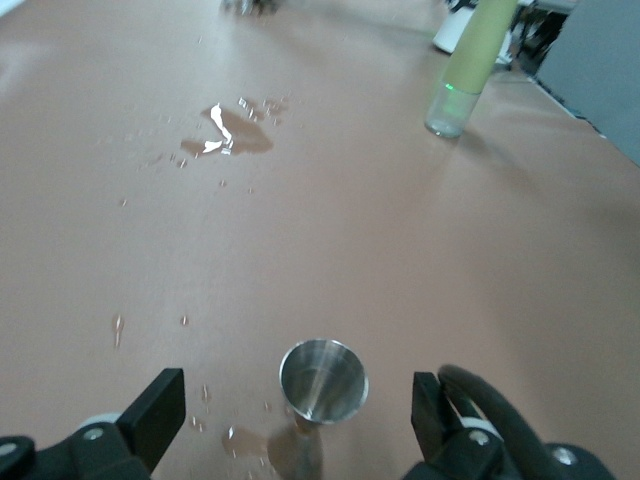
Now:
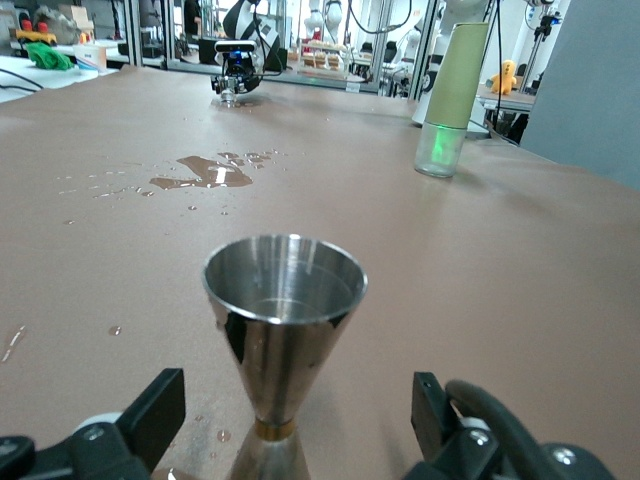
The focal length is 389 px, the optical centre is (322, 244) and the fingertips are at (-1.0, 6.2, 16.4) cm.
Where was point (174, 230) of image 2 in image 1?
[211, 213]
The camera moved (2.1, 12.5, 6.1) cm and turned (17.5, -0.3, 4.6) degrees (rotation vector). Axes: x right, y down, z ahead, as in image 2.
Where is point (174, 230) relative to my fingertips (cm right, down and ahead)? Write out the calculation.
Same point in image 1: (211, 213)
Lens distortion: small
With the camera's turn undone = (211, 213) rotated by (-17.5, 0.3, -4.6) degrees = (213, 343)
Disparity in y = 343 − 230 = 113 px
Pixels from centre = 343 − 244 = 99 px
Depth = (focal length × move down − pixels from centre × move ahead) / disparity = (389 × 12.5 − 99 × 6.1) / 113 = (4862.5 − 603.9) / 113 = 4258.6 / 113 = 37.7 cm
Right of the camera ≈ -14.5 cm
Down from the camera ≈ -1.3 cm
Offset = (right, down, depth) − fingertips = (-14.5, -1.3, 37.7) − (-1.0, 6.2, 16.4) = (-13.5, -7.5, 21.3) cm
Would closing now pinch that exact spot? no
